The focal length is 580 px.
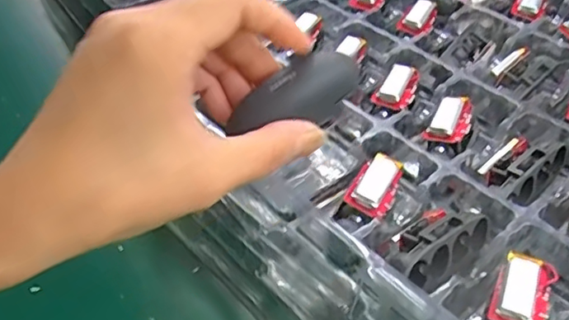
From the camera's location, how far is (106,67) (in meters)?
0.20

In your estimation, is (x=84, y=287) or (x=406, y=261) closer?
(x=406, y=261)

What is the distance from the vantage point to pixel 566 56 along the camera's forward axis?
37.2cm

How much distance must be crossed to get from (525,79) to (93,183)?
25.8 centimetres

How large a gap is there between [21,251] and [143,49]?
81 millimetres

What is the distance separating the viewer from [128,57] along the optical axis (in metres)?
0.20

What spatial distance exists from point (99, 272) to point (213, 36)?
0.652 feet

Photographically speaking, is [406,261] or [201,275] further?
[201,275]

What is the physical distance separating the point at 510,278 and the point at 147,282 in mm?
206

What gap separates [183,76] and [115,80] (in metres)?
0.02

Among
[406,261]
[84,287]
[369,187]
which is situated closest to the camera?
[406,261]

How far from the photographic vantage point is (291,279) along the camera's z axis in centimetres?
30.2

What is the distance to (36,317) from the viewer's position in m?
0.34

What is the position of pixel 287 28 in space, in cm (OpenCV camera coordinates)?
(0.1, -5.5, 24.3)

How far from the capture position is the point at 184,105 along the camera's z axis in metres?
0.21

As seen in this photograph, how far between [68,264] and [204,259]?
0.08m

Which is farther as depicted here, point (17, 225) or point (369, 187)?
point (369, 187)

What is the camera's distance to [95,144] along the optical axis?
7.66 inches

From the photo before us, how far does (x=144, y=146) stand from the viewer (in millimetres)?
200

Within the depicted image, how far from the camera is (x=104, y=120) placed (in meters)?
0.20

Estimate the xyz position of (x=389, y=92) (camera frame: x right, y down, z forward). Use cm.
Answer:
(6.1, -3.9, 33.5)

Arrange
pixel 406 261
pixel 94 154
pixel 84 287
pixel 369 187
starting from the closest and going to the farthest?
1. pixel 94 154
2. pixel 406 261
3. pixel 369 187
4. pixel 84 287

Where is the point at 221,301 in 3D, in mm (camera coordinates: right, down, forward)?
(-37, 82, 338)
